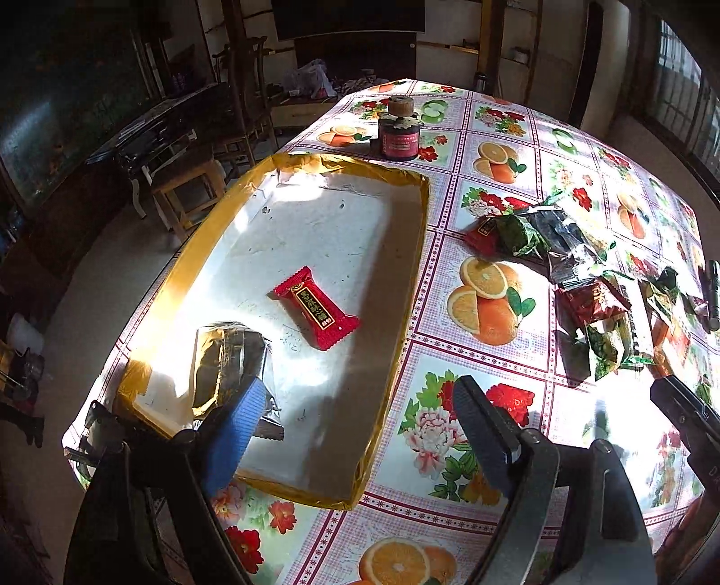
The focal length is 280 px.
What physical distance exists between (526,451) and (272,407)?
15.5 cm

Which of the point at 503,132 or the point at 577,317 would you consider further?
the point at 503,132

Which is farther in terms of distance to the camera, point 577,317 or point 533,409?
point 577,317

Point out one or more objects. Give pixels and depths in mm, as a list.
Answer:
- cork lid (401, 106): 280 mm
- red candy packet (317, 308): 206 mm
- silver foil packet (230, 365): 175 mm
- wooden stool (182, 168): 1094 mm

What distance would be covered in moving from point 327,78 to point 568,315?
7.796ft

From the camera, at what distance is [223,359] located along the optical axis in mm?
178

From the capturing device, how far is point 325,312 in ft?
0.670

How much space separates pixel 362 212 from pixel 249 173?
5.21 inches

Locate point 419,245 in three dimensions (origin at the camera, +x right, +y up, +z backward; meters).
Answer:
(0.047, 0.045, -0.209)

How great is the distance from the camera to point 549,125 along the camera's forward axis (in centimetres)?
34.7

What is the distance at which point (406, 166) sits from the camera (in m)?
0.342

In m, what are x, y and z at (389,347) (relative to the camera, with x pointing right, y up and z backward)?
(0.022, -0.033, -0.203)

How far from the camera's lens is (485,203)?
0.294 metres

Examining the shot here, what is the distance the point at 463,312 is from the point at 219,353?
194 mm

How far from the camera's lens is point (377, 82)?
1.741m

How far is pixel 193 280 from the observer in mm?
219

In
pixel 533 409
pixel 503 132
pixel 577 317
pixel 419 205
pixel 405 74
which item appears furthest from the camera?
pixel 405 74

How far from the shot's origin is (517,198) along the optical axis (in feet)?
0.982
